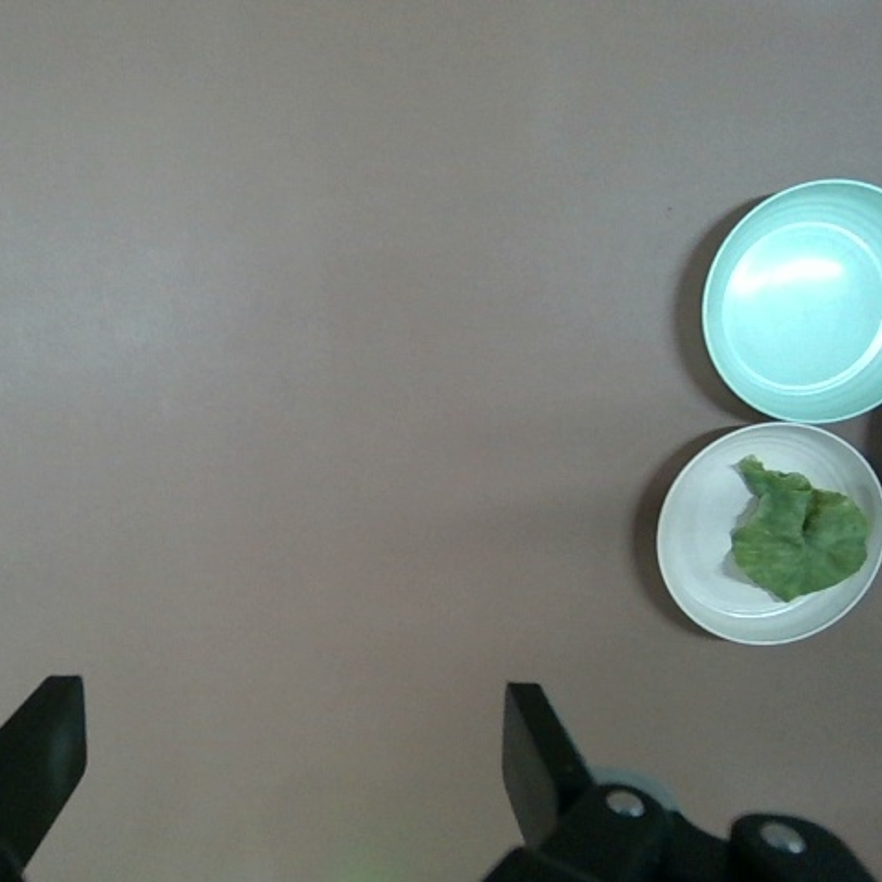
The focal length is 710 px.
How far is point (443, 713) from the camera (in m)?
0.660
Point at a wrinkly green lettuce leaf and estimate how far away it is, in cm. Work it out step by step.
Location: (805, 533)
Endpoints: (766, 587), (813, 488)
Size in pixels = √((813 - 766)² + (587 - 488)²) = 110 px
Physical size ≈ 9.5 cm
Depth = focal length · physical size / size in pixels = 710 · 9.5 / 110 = 61.3 cm
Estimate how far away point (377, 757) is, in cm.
66.6
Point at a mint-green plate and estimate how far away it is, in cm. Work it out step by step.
Location: (814, 283)
Endpoints: (812, 182), (812, 421)
Size in pixels = 421 - 182 = 239 px
Physical size ≈ 19.5 cm
Depth = focal length · physical size / size in pixels = 710 · 19.5 / 239 = 57.9 cm
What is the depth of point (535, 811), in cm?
12.4
